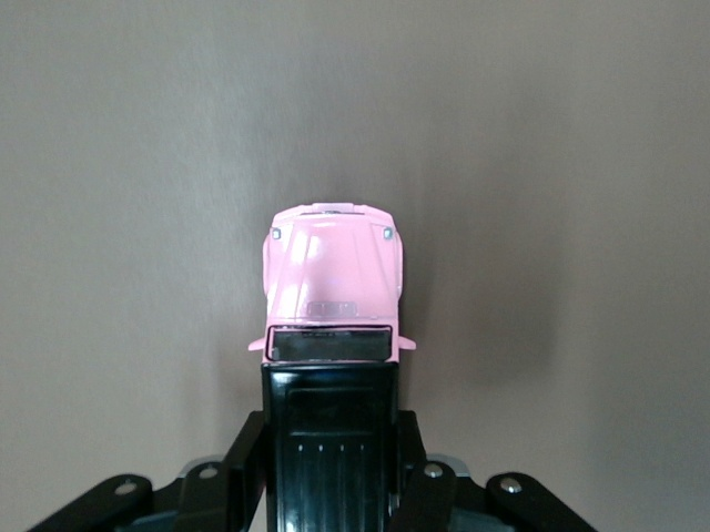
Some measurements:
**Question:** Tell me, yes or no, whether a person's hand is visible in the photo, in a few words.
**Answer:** No, no hand is visible.

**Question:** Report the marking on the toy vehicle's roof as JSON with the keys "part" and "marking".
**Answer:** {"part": "roof", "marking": "parallel lengthwise ridges"}

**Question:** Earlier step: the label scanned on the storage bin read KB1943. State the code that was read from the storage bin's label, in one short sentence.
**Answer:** The storage bin's label read KB1943.

**Question:** How far does the jeep @ (x=334, y=277) sit from the spot at (x=282, y=95) (m)? Reply in plain English.
**Answer:** The distance of the spot at (x=282, y=95) from the jeep @ (x=334, y=277) is about 0.072 meters.

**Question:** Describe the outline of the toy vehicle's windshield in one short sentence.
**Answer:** The windshield is a wide, roughly rectangular strip.

